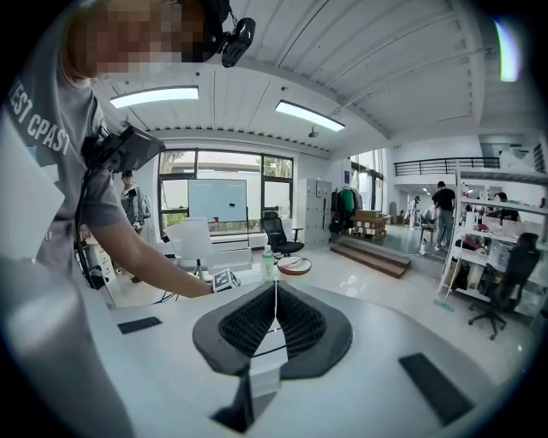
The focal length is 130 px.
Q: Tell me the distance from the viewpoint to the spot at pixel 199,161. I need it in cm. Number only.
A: 273.7
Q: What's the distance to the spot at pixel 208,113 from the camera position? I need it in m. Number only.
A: 1.844
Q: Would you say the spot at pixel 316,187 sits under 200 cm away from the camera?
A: no
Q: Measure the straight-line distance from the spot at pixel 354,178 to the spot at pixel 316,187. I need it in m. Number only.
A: 2.823
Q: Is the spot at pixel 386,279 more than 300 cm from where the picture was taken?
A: no
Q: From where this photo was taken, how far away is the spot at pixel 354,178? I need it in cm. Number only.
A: 471.7
